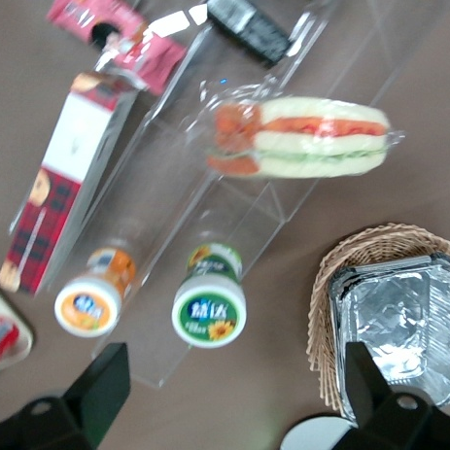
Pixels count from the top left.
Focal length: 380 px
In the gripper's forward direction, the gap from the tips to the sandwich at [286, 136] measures 0.080 m.
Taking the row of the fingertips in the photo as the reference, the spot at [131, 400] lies below it.
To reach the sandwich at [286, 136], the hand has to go right.
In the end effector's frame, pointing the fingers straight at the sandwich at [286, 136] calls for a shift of 0.023 m to the right and 0.092 m up.
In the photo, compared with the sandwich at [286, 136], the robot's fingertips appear lower.
